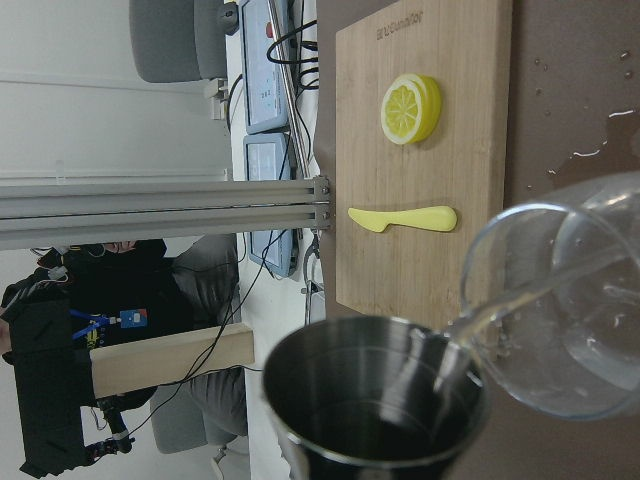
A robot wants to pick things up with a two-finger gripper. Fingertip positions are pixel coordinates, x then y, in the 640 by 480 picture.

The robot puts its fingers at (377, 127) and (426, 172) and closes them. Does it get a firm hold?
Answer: No

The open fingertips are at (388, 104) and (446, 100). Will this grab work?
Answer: Yes

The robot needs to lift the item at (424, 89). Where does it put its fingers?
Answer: [[408, 154], [420, 63]]

